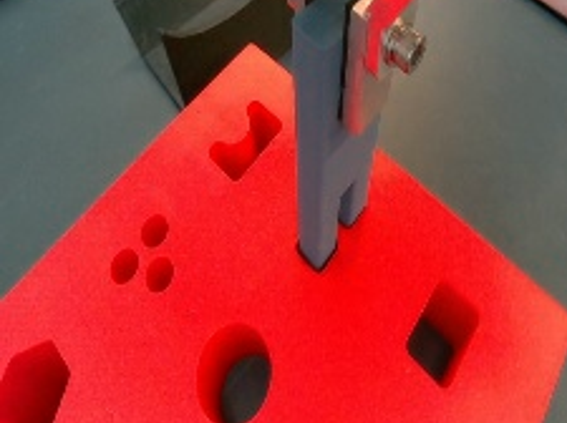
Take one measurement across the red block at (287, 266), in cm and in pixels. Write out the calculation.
Real size ≈ 25.0 cm
Opposite edges: (36, 266), (512, 266)
Size in the image = 512 - 36 = 476 px
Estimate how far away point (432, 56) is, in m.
0.335
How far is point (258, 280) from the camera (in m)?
0.203
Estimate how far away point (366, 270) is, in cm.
20.4
